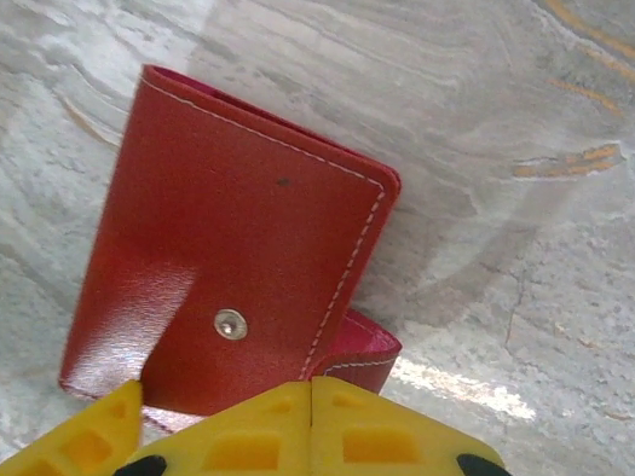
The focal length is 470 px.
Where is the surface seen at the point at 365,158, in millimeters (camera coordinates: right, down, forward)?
(12, -20, 117)

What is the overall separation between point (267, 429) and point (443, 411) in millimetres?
78

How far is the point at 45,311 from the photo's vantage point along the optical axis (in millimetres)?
162

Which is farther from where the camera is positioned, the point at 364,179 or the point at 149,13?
the point at 149,13

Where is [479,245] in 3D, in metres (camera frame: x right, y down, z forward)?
(0.042, 0.002, 0.123)

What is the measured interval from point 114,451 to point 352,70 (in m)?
0.11

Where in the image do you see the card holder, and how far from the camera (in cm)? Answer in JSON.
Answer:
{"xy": [231, 261], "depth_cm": 11.7}

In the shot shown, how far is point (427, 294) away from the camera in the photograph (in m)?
0.13

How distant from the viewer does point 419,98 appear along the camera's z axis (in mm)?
119

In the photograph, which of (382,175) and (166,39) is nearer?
(382,175)

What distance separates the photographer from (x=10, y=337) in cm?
16.9

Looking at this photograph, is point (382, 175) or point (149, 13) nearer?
point (382, 175)

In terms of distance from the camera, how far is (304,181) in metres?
0.11

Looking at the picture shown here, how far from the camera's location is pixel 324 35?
12.2 centimetres

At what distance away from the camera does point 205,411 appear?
13.3 centimetres

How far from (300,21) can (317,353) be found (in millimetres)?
87

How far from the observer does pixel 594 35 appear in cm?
10.7

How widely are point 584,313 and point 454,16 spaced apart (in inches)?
3.18
